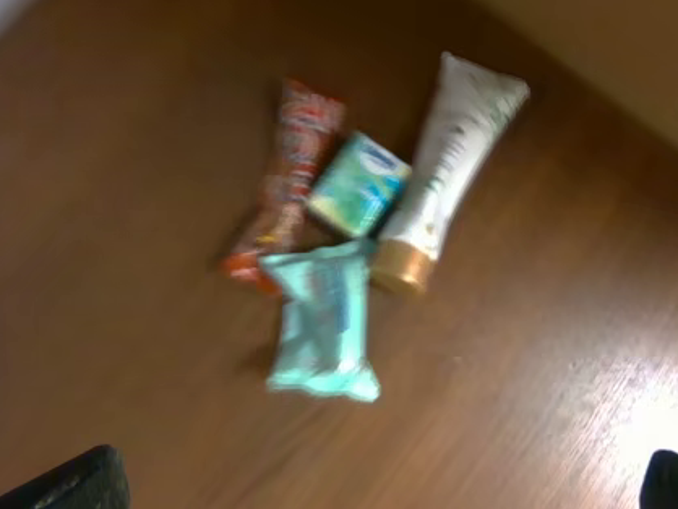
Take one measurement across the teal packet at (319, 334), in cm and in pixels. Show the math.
Physical span ~ 10.9 cm
Endpoints: (316, 250), (322, 394)
Span in the image = sqrt((322 - 316)**2 + (394 - 250)**2) = 144 px
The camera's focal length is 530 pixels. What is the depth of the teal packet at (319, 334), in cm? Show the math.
Depth = focal length * physical span / span in the image = 530 * 10.9 / 144 = 40.1 cm
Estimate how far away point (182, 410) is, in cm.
41.6
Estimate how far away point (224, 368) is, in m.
0.424
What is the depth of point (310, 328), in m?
0.401
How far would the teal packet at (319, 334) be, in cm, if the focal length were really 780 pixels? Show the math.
Depth = focal length * physical span / span in the image = 780 * 10.9 / 144 = 59.0 cm
